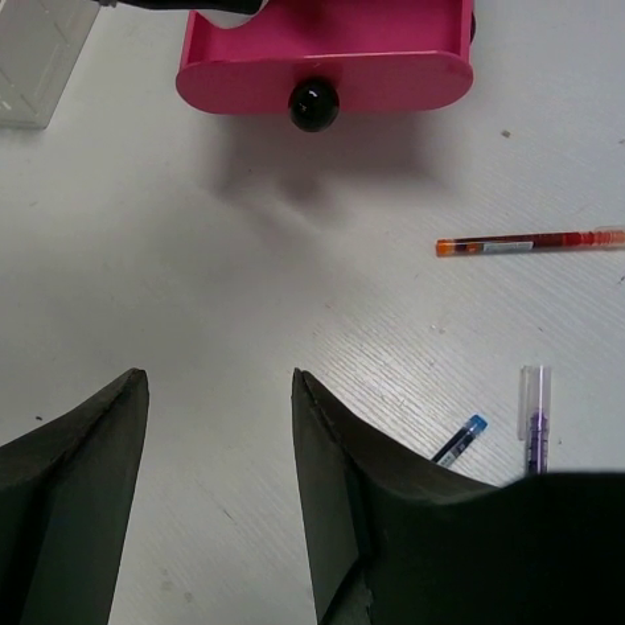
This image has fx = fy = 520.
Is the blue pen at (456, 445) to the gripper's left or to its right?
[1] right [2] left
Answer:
1
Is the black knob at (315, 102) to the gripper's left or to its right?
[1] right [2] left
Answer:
1
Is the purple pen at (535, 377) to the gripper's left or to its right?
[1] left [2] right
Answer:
2
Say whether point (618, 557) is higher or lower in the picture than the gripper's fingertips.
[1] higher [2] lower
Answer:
2
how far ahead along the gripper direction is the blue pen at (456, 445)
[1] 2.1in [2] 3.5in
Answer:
1
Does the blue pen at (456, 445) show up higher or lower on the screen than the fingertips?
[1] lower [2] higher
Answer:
1
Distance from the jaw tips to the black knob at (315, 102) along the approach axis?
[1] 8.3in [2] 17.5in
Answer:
1
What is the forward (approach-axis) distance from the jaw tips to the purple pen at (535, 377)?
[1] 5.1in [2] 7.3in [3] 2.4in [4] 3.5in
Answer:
4
